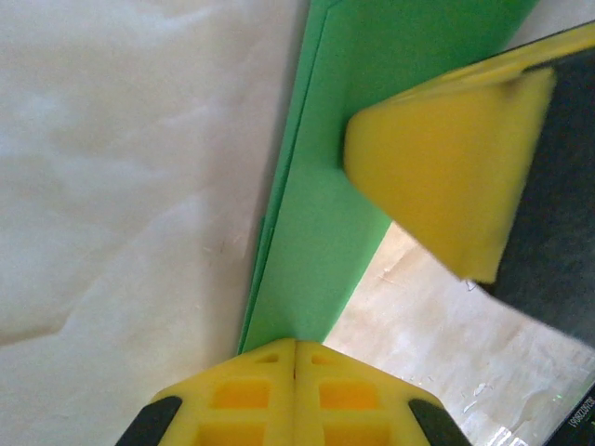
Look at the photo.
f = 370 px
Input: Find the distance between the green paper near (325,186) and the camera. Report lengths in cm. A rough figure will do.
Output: Close to 8 cm.
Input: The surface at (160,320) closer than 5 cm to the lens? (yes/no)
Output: no
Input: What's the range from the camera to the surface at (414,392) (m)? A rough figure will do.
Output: I'd say 0.07 m.
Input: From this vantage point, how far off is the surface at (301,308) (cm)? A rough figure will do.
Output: The depth is 9 cm.
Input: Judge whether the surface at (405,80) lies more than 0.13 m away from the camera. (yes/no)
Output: no
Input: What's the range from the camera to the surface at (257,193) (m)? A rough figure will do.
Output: Roughly 0.07 m.
